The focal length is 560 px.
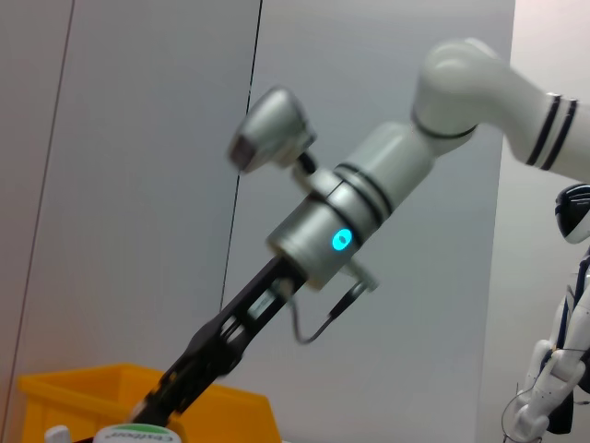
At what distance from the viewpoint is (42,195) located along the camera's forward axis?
1.820 feet

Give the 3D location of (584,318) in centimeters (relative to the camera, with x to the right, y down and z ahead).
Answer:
(88.6, 28.4, 170.5)

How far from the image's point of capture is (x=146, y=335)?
0.73 meters

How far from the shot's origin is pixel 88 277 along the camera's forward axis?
2.043ft

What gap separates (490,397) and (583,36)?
5.140 ft

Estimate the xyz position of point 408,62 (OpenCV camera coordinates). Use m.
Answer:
(0.187, -0.253, 0.880)

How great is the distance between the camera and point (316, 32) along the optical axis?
0.94 meters

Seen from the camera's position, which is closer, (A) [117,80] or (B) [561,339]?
(A) [117,80]

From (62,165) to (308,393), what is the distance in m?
0.49

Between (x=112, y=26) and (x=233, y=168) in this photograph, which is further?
(x=233, y=168)

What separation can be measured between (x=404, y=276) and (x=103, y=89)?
1.596 ft

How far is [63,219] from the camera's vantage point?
0.58m

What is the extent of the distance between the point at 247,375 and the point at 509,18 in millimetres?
672

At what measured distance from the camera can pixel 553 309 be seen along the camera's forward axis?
233.8 centimetres

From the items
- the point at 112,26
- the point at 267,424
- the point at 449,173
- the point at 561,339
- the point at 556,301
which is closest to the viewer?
the point at 267,424

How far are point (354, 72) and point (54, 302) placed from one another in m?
0.58

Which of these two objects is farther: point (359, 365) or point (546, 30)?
point (546, 30)

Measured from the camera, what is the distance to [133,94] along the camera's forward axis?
67.4 cm

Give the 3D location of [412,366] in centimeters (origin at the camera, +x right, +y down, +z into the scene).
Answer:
(17.7, 20.5, 81.1)

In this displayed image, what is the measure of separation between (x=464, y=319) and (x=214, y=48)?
1.770 ft

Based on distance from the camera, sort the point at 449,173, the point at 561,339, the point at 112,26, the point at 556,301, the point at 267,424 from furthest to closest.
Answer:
1. the point at 556,301
2. the point at 561,339
3. the point at 449,173
4. the point at 112,26
5. the point at 267,424

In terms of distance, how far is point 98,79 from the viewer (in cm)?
61.5

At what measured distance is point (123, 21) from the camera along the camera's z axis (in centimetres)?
64.8
